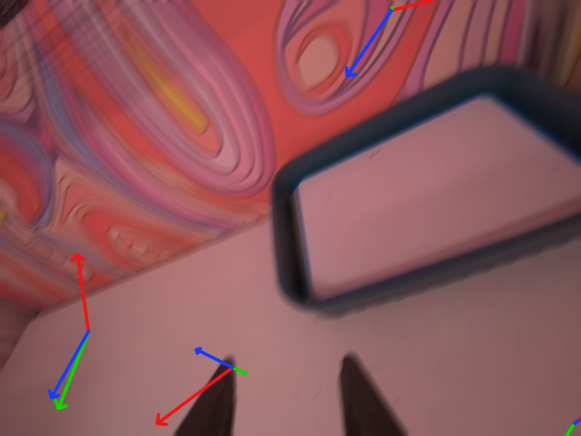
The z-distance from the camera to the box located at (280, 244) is 34.7 centimeters.
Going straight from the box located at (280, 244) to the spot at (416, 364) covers 19.2 centimeters.
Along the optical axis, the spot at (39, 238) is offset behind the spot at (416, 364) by 29.2 centimeters.
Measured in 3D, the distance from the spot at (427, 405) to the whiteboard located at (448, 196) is 21.4 centimeters.
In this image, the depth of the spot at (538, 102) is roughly 31.3 centimeters.
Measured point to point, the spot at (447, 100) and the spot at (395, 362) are 33.4 centimeters apart.
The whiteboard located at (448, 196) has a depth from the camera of 32.4 centimeters.
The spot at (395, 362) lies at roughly 27.5 centimeters from the camera.
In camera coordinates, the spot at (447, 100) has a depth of 38.0 centimeters.
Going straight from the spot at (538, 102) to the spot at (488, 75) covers 7.5 centimeters.
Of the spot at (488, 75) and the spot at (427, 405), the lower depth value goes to the spot at (427, 405).
